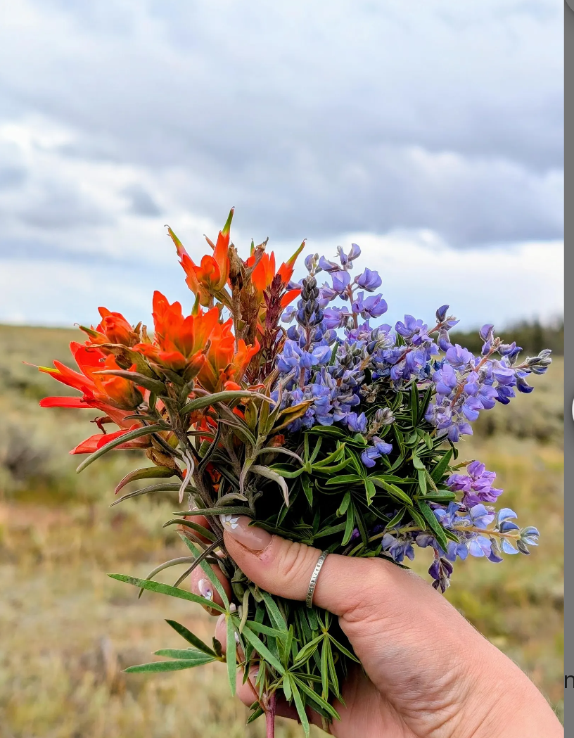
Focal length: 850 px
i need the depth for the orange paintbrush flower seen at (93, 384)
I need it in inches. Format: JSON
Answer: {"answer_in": 11}
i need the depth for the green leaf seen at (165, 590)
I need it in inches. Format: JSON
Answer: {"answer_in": 12}
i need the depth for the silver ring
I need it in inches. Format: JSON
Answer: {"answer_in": 12}
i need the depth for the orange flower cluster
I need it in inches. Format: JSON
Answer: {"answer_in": 10}
